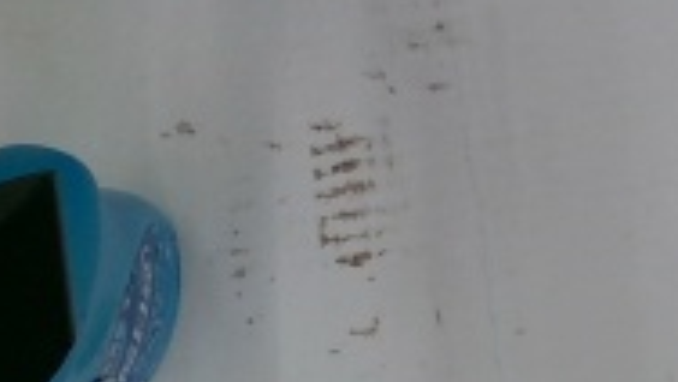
[INFO] the bottle at (120, 308) depth (inches): 10
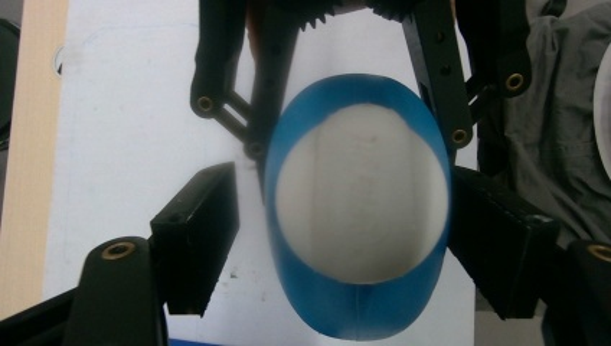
[INFO] the white cap at (360, 191) depth (inches): 2
